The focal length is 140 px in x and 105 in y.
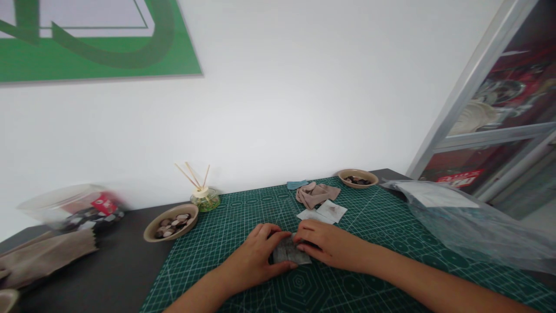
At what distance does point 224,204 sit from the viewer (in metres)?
0.414

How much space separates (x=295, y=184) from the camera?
1.561 ft

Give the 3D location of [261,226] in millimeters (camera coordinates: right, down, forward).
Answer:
(-30, 197, 290)

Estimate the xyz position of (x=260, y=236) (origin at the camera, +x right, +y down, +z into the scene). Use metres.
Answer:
(-0.031, 0.209, 0.268)

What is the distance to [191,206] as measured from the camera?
36.2 centimetres

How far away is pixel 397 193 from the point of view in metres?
0.403

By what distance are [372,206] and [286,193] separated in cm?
23.9

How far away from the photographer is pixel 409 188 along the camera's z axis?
379mm

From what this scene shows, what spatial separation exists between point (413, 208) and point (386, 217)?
0.078 metres

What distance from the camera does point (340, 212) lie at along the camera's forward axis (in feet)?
1.154

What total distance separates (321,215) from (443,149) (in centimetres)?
63.5

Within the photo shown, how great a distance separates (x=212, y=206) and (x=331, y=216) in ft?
1.078

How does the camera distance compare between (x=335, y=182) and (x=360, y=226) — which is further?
(x=335, y=182)

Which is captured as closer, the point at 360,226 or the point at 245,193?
the point at 360,226

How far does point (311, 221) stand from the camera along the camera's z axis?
11.06 inches

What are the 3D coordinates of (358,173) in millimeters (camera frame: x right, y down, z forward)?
(277, 74, 452)

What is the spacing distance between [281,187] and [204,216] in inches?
10.02

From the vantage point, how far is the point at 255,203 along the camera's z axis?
1.347ft

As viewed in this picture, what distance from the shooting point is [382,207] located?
1.176 feet

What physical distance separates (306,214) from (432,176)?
0.961m
